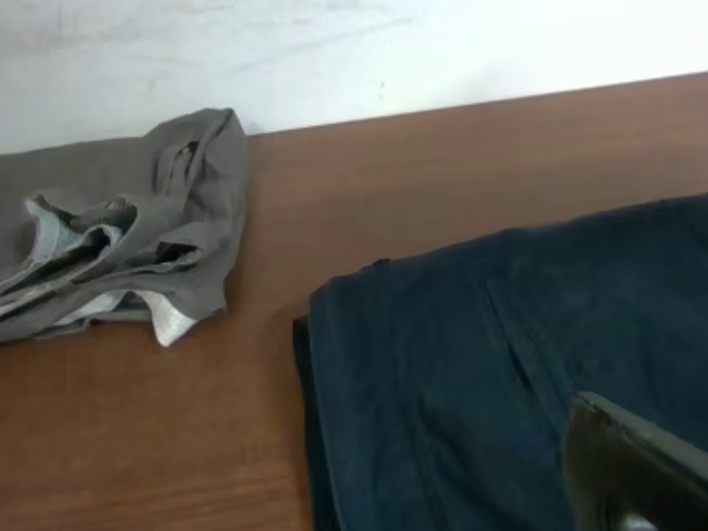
What's the horizontal offset of the navy garment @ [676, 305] from the tool tip in this view? Approximately 217 mm to the right.
What's the range from the camera to the navy garment? Its depth is about 322 mm.
